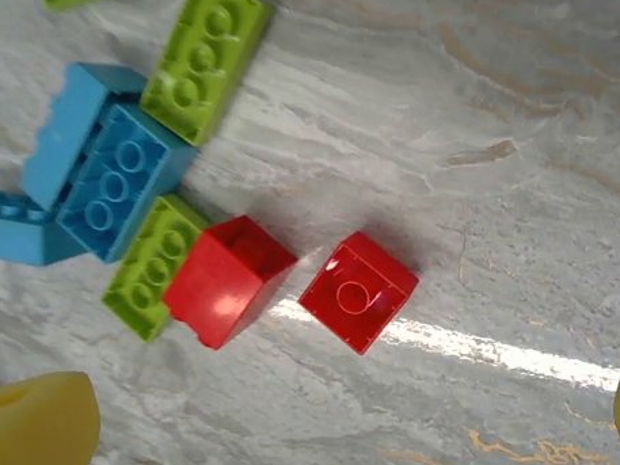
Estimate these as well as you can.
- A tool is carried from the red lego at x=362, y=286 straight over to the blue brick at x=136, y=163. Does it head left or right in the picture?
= left
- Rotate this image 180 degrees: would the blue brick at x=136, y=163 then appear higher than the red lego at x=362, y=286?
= no
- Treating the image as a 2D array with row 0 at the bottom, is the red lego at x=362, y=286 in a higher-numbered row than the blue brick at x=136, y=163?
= no
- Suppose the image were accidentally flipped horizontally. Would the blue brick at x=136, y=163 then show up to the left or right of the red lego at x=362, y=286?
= right
